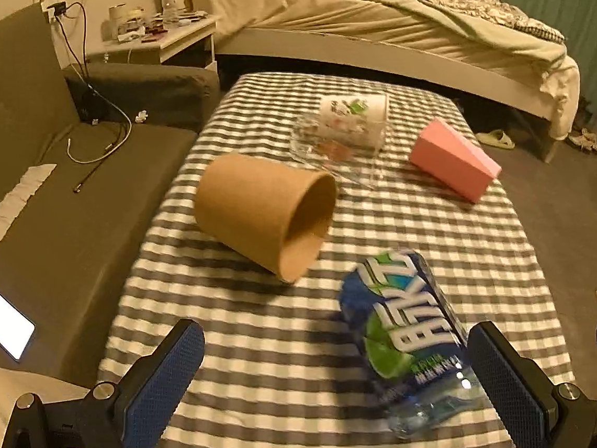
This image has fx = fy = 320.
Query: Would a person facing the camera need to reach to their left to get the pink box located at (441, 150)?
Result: yes
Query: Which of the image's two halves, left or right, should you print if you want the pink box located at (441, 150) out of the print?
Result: left
